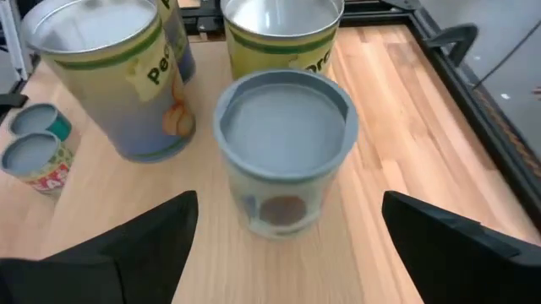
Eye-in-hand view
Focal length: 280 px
Determine if the small blue-grey-topped can near x=40, y=117 is positioned left of the end effector. Reply YES or NO.
YES.
In gripper-forward terms, how far away is the small blue-grey-topped can near x=40, y=117 from the tips? Answer in centimetres. A rough figure will do.
Approximately 29 centimeters.
